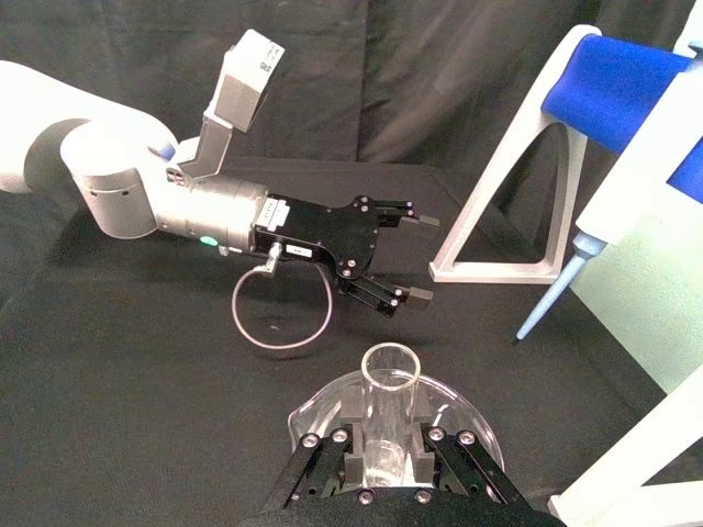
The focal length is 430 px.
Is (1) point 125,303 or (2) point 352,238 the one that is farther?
(1) point 125,303

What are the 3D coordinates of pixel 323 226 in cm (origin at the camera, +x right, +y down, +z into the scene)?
(-2.2, -3.0, 35.1)

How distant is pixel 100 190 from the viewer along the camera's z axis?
12.74 inches

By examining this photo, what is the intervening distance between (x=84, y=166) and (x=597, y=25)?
73.7cm

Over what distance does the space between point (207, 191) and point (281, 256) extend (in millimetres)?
76

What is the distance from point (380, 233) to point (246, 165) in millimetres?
282

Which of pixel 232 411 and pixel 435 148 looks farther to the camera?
pixel 435 148

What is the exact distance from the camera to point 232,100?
244mm

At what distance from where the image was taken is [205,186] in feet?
1.09

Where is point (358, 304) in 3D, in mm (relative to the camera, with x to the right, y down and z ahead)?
(8, 42, 456)

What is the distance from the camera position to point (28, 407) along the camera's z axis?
0.32 m

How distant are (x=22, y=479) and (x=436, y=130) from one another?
70.6 cm

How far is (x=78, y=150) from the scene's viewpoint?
313 millimetres

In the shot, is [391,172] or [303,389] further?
[391,172]

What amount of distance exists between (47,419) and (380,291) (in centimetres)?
26.1

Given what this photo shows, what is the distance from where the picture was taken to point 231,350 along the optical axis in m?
0.38

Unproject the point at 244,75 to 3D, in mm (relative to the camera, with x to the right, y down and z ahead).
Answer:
(-58, -102, 233)

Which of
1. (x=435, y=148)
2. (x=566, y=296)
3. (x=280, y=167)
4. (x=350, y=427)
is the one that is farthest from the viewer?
(x=435, y=148)

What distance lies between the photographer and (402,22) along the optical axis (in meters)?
0.65

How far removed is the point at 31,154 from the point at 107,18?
1.310ft

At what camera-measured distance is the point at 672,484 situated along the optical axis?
314 millimetres

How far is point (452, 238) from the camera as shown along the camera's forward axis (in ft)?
1.60

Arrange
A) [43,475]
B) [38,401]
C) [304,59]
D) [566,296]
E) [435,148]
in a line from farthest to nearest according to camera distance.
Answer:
[435,148]
[304,59]
[566,296]
[38,401]
[43,475]
